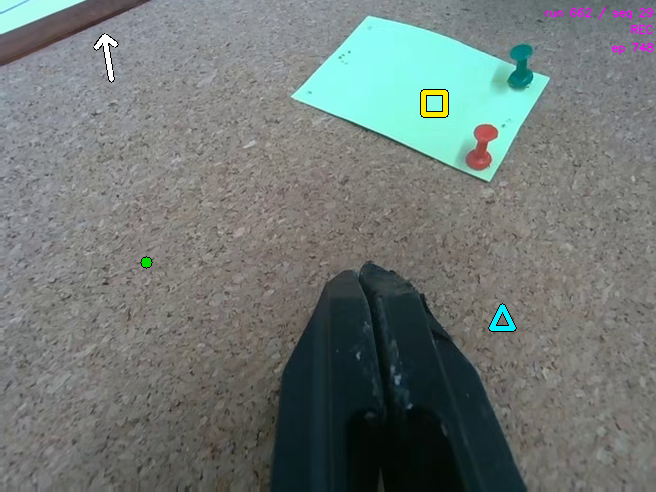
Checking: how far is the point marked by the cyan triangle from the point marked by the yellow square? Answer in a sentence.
The point marked by the cyan triangle and the point marked by the yellow square are 3.3 inches apart.
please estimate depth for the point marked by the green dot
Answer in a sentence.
The estimated depth of the point marked by the green dot from the camera is 4.3 inches.
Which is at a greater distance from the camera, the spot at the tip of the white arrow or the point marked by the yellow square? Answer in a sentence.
Between the spot at the tip of the white arrow and the point marked by the yellow square, the more distant from the lens is the spot at the tip of the white arrow.
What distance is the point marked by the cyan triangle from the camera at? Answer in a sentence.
Measured from the camera, the point marked by the cyan triangle is 4.0 inches away.
